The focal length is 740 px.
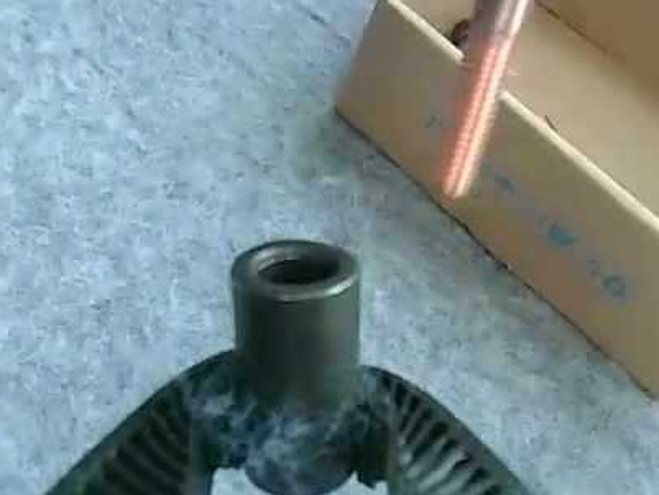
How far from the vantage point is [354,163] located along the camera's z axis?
26.3 cm

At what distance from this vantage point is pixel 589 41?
0.345 meters

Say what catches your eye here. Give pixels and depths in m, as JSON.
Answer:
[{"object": "sleeve", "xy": [294, 326], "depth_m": 0.096}, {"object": "bolt", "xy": [480, 69], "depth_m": 0.128}]

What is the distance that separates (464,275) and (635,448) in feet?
0.244

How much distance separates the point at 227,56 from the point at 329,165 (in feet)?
0.194

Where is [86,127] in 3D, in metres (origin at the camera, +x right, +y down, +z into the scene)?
(-0.078, -0.038, 0.238)

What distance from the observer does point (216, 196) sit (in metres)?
0.238

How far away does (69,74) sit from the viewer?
24.9 cm

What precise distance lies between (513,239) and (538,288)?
0.020 metres

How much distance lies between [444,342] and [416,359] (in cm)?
1.2

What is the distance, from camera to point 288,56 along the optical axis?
286 mm

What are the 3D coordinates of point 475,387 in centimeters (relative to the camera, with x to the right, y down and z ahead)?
(4.5, 4.3, 22.6)

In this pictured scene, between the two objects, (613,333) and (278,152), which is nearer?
(613,333)

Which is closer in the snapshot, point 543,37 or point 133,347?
point 133,347

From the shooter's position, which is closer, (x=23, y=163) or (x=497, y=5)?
(x=497, y=5)

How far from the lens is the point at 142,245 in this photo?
0.722 feet

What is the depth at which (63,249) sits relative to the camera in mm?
212

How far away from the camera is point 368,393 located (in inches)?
4.37
